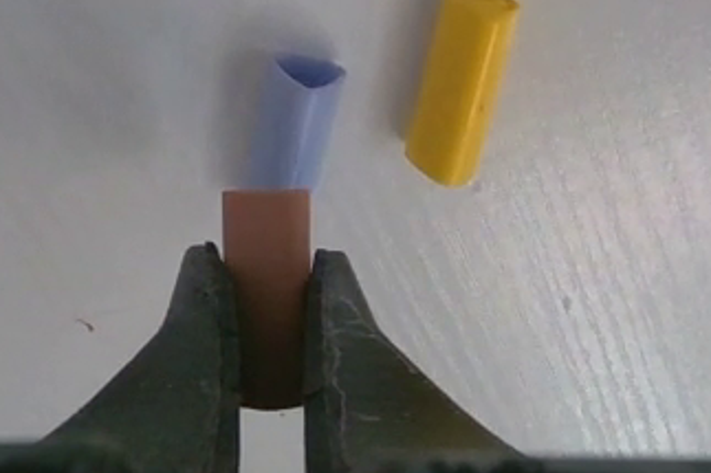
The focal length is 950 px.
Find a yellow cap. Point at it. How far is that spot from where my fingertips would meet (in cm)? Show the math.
Where the fingertips would meet: pixel (281, 266), depth ~ 14.9 cm
Yellow cap: pixel (463, 71), depth ~ 14.8 cm
Forward = object depth - fingertip depth = 14.8 - 14.9 = -0.1 cm
Right of the fingertips ~ 2.8 cm
Down from the fingertips ~ -3.0 cm
Distance = sqrt(forward**2 + right**2 + down**2) = sqrt((-0.1)**2 + 2.8**2 + (-3.0)**2) = 4.1 cm
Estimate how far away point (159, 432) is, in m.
0.079
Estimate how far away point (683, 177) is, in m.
0.168
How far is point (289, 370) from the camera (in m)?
0.120
